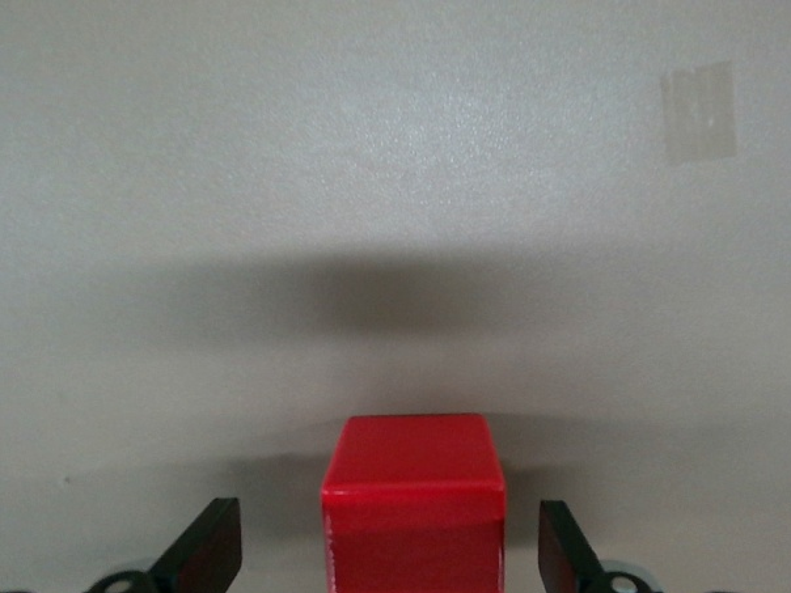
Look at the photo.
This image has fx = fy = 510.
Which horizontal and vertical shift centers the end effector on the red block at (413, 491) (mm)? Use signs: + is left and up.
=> -8, 22
